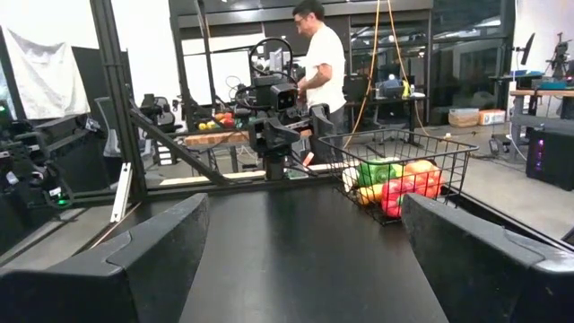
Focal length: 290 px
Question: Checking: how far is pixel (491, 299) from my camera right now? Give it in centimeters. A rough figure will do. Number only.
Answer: 7

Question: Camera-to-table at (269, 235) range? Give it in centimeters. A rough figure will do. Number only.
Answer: 52

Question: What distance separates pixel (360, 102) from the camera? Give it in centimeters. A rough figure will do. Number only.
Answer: 381

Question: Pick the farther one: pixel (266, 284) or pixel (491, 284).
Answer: pixel (266, 284)

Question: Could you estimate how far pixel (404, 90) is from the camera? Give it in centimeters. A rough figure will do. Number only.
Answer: 415

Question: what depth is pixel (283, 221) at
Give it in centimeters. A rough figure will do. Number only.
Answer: 58

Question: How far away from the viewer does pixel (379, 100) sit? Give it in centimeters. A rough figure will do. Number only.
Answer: 393

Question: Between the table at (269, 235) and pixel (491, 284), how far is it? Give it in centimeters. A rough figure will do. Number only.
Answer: 48

